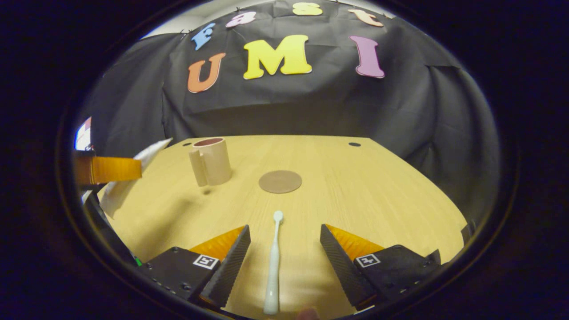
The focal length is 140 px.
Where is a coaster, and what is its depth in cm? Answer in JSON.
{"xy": [280, 181], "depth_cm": 29.0}
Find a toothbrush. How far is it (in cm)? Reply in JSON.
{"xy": [274, 260], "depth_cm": 12.3}
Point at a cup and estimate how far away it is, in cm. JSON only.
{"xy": [212, 161], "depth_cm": 25.9}
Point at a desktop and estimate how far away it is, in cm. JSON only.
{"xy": [355, 186], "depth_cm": 26.0}
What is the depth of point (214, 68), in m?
0.59
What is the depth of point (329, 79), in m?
0.52
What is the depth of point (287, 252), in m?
0.14
